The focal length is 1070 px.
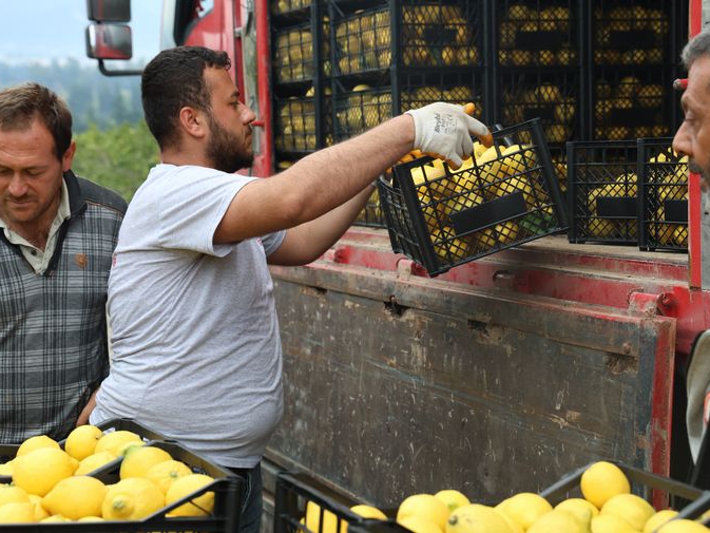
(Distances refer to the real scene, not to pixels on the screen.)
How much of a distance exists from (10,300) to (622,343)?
1.97 meters

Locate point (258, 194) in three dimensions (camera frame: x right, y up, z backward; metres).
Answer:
(-0.26, 0.20, -2.92)

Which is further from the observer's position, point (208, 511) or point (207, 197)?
point (207, 197)

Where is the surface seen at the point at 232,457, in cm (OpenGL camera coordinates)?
(-37, -58, -323)

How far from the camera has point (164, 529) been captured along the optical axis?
2.10 m

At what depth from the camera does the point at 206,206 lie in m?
3.01

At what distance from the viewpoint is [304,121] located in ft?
19.6

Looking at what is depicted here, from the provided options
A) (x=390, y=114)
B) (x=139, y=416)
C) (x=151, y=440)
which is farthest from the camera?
(x=390, y=114)

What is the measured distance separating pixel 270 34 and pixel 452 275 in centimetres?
250

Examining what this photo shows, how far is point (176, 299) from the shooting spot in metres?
3.21

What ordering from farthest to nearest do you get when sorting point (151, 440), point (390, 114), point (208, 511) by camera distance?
1. point (390, 114)
2. point (151, 440)
3. point (208, 511)

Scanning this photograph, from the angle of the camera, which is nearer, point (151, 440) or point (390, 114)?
point (151, 440)

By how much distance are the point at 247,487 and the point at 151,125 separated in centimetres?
118

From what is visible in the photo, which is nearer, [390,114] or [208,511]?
[208,511]

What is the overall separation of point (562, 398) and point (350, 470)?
1.59 m

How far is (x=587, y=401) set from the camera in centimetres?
348

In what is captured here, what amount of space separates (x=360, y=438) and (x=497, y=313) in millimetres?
1239

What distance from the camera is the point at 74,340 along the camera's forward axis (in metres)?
3.60

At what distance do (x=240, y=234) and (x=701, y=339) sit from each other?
132cm

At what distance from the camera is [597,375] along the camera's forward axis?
135 inches

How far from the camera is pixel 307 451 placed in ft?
17.5

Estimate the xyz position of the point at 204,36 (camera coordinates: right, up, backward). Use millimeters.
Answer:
(-1004, 1530, -7134)

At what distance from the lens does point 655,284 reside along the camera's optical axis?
337cm
